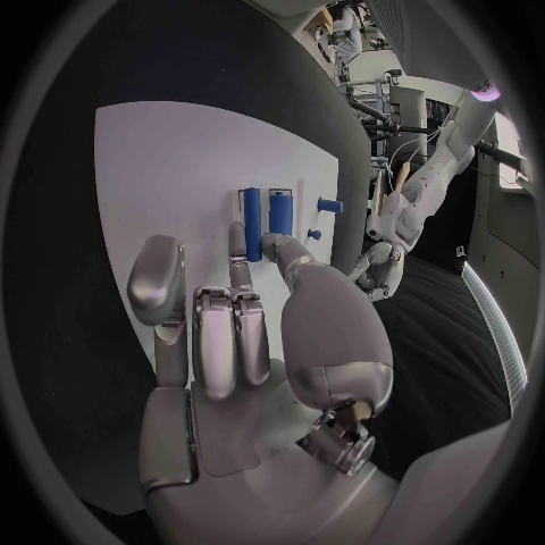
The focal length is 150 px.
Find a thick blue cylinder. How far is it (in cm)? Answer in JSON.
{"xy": [337, 207], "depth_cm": 22.4}
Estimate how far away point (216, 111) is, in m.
0.107
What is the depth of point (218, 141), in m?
0.117
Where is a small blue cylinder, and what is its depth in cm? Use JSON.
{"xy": [281, 215], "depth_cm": 15.7}
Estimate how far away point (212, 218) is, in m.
0.135
